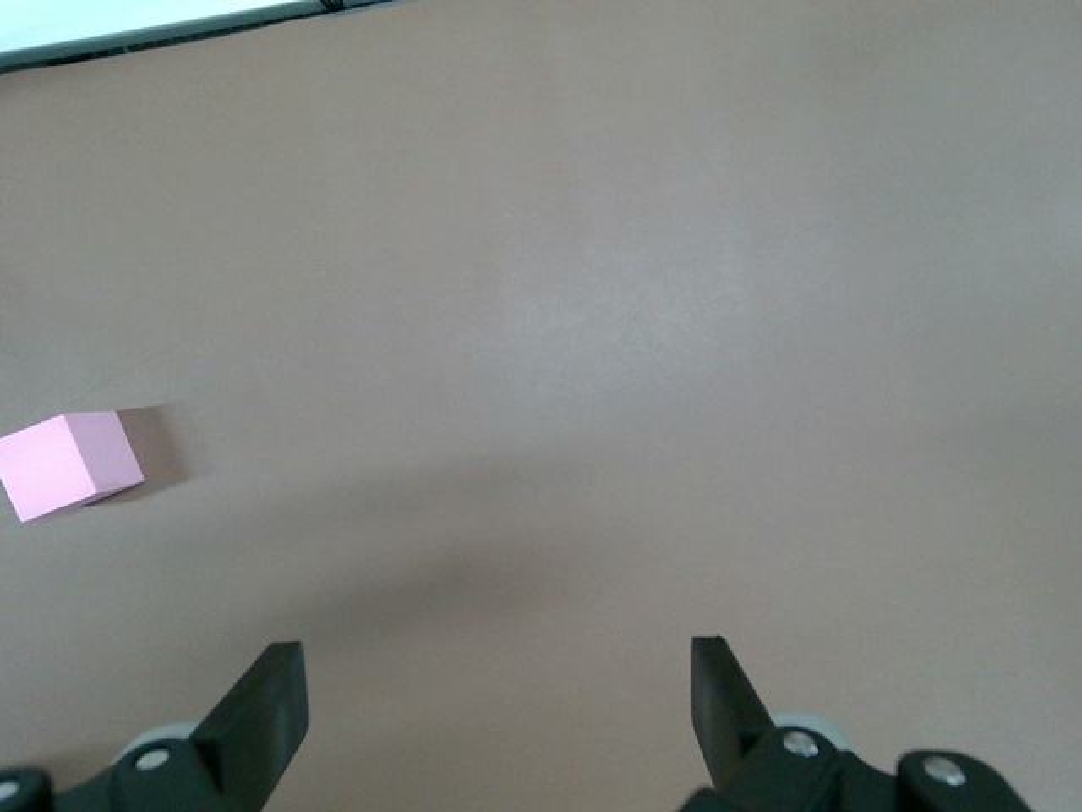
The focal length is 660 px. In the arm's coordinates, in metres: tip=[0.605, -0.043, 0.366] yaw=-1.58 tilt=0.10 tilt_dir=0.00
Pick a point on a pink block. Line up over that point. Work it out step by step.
Pink block: at (70, 460)
Where the gripper would land: (528, 473)
Error right in the image ≈ -0.329 m
Error up in the image ≈ 0.020 m
Image right, in the arm's axes = (cos(yaw), sin(yaw)) = (cos(-1.58), sin(-1.58)) = (-0.009, -1.000)
Image up, in the arm's axes = (-sin(yaw), cos(yaw)) = (1.000, -0.009)
Move = error right × image right + error up × image up = -0.329 × (-0.009, -1.000) + 0.020 × (1.000, -0.009) = (0.023, 0.329) m
Target = tip + move = (0.605, -0.043) + (0.023, 0.329) = (0.628, 0.286) m
Length of the move = √(0.023² + 0.329²) = 0.330 m
Already lined up (within 0.02 m)? 0.330 ≥ 0.02, so no
